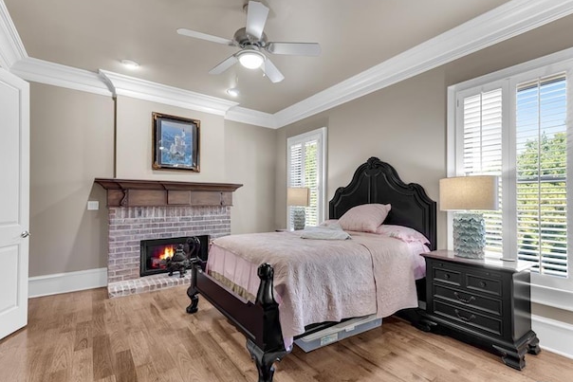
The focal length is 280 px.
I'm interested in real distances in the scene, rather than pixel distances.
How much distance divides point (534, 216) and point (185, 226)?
4246mm

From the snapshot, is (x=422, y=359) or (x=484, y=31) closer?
(x=422, y=359)

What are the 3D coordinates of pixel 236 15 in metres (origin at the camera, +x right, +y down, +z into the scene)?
(-0.46, -1.63, 2.60)

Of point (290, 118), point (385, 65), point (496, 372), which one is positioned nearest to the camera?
point (496, 372)

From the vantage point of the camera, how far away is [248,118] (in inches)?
215

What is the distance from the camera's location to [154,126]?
168 inches

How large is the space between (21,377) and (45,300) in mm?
1840

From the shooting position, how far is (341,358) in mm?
2182

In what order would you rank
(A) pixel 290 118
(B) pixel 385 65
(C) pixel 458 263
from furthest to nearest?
(A) pixel 290 118
(B) pixel 385 65
(C) pixel 458 263

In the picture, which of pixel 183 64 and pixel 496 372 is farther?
pixel 183 64

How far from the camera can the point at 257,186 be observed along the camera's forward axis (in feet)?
18.4

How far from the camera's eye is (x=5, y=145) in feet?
8.26

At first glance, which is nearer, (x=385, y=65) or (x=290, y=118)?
(x=385, y=65)

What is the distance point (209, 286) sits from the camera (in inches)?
107

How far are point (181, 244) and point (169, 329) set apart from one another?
1906 millimetres

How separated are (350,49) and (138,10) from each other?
2.16 meters

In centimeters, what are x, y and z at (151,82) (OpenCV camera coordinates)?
(-199, -159, 410)

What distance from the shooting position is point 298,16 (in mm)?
2602

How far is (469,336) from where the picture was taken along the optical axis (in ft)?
7.70

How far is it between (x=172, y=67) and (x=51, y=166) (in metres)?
2.03

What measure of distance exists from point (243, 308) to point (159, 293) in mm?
2202

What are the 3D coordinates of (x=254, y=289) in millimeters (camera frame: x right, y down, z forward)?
(-246, 761, 2148)

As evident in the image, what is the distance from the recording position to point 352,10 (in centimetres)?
253
